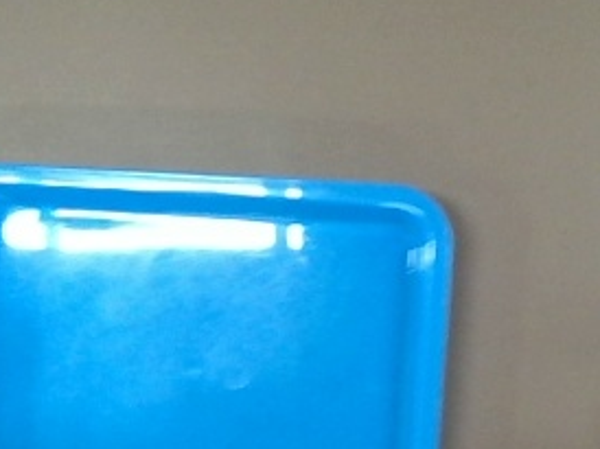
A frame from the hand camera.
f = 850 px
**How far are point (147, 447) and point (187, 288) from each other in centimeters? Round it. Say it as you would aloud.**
Eleven centimetres

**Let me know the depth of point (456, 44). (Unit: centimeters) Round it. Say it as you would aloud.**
Fifty-six centimetres

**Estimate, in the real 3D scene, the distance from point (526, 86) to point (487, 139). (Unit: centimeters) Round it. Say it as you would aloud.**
Four centimetres

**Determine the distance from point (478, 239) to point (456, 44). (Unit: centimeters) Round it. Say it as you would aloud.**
Thirteen centimetres

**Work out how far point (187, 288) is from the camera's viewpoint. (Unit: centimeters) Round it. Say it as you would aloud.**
Fifty-eight centimetres

